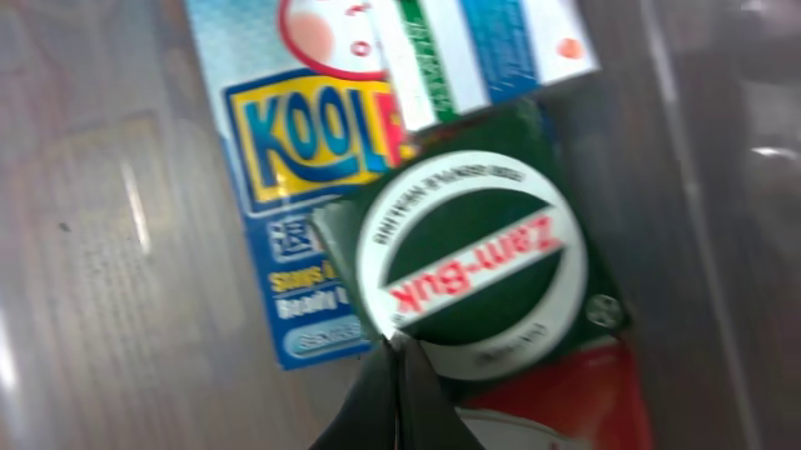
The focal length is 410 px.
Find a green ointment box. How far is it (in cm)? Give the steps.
Location: (468, 264)
Edge pixels: (357, 311), (574, 212)
Apparent span = √((574 − 357)² + (311 − 212)²) = 239 px
Actual span ≈ 5.9 cm
Distance from the camera = focal length × actual span ÷ apparent span = 410 × 5.9 ÷ 239 = 10.1 cm
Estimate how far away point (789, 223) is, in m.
0.162
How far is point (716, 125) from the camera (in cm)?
16.0
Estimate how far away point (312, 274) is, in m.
0.121
